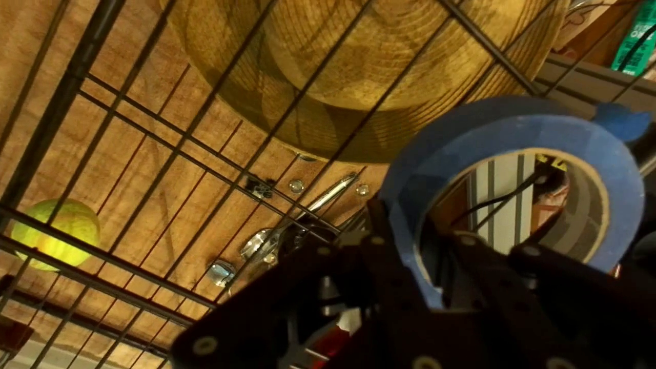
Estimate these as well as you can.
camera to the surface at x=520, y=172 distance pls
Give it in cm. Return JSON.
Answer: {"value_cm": 52.3}
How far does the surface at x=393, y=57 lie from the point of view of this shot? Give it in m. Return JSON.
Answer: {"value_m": 0.223}
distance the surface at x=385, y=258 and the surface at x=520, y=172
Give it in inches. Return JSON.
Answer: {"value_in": 18.8}
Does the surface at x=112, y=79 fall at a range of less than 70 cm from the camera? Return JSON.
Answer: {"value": true}
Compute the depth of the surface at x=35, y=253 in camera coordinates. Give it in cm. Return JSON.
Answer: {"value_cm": 18.4}
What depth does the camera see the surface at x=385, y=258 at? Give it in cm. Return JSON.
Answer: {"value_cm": 11.5}
